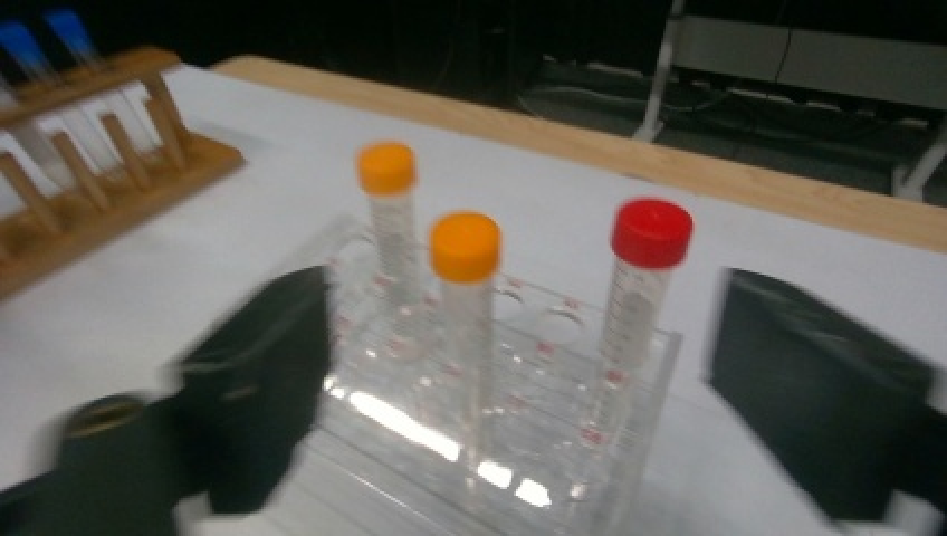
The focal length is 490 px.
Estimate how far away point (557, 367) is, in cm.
24.9
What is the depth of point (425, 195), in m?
0.364
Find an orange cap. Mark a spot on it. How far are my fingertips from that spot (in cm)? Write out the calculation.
Where the fingertips would meet: pixel (511, 295), depth ≈ 11.2 cm
Orange cap: pixel (465, 233), depth ≈ 13.6 cm
Forward = object depth - fingertip depth = 13.6 - 11.2 = 2.4 cm
Right of the fingertips ≈ -1.1 cm
Down from the fingertips ≈ -1.6 cm
Distance = sqrt(forward^2 + right^2 + down^2) = sqrt(2.4^2 + (-1.1)^2 + (-1.6)^2) = 3.1 cm
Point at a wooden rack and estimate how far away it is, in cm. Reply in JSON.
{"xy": [63, 222], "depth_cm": 32.2}
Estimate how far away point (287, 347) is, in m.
0.069
